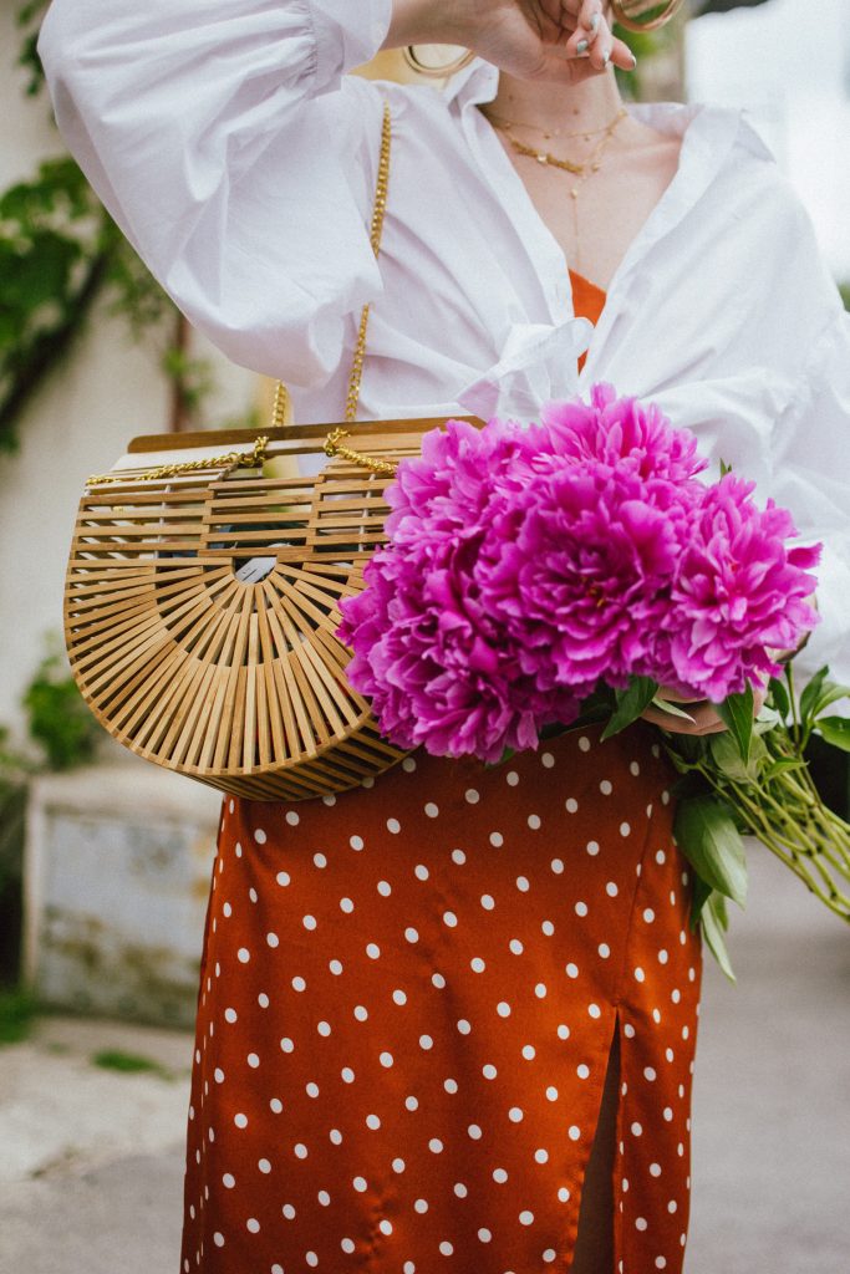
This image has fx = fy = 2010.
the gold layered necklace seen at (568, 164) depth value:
66in
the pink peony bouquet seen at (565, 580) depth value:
50in
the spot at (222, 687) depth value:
56in
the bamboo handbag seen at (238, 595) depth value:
57in
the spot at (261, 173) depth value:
59in
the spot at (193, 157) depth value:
56in
